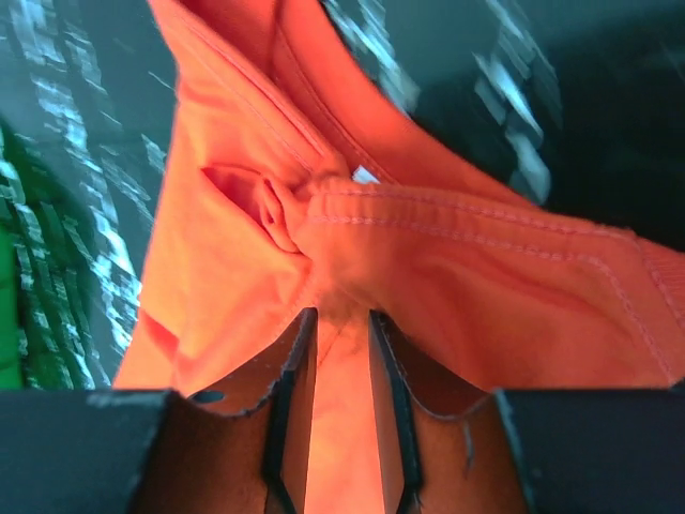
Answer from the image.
Pixel x=347, y=148 has a depth from the camera of 13.7 centimetres.
Pixel x=414, y=160 sits 12.7 centimetres from the camera.
From the viewpoint of this photo, pixel x=217, y=301 is 17.9 centimetres away.
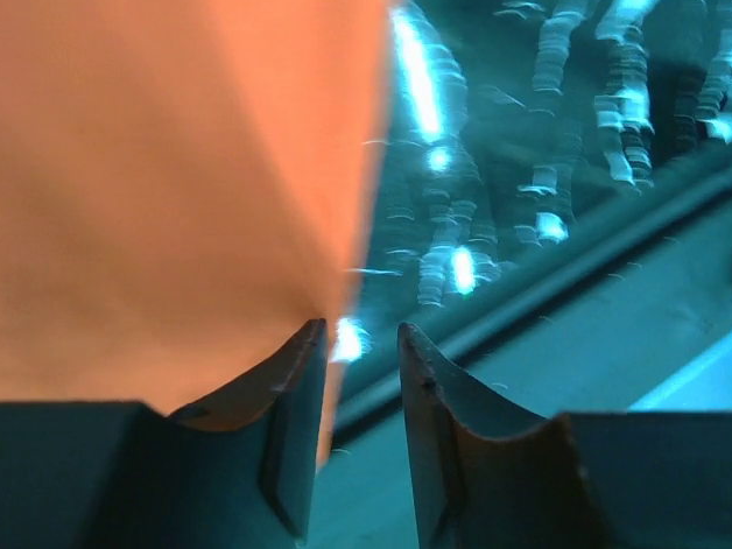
Pixel x=132, y=68 has a depth from the camera of 10.5 centimetres.
Pixel x=339, y=409 sits 18.7 centimetres from the camera.
From the viewpoint of this photo, pixel x=32, y=336 is 12.3 centimetres away.
